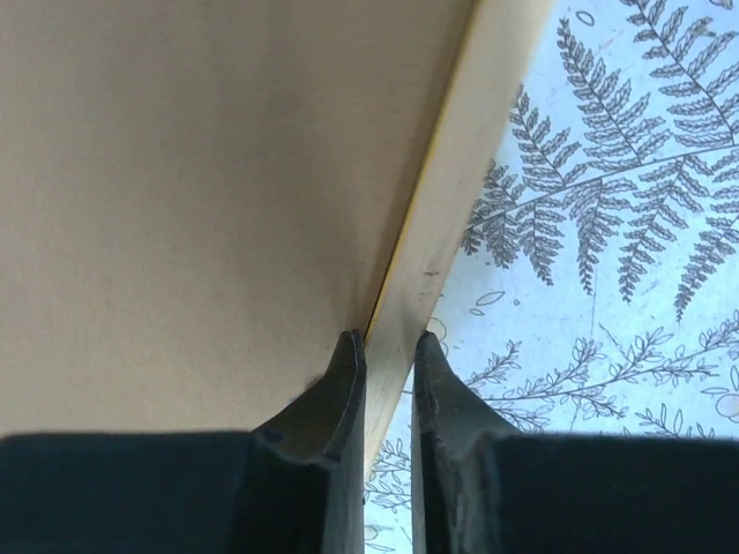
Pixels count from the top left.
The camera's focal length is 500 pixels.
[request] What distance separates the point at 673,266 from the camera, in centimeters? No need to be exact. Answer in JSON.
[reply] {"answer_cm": 15}
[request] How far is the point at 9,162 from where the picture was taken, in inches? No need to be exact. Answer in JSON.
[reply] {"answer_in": 6}
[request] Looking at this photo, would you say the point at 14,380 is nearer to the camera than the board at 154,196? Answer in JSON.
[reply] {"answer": false}
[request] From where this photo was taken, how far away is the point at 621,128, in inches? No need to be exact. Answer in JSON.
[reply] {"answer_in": 5}
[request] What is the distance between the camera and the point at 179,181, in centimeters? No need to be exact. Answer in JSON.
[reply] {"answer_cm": 15}
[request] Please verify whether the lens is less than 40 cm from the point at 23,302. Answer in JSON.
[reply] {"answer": true}
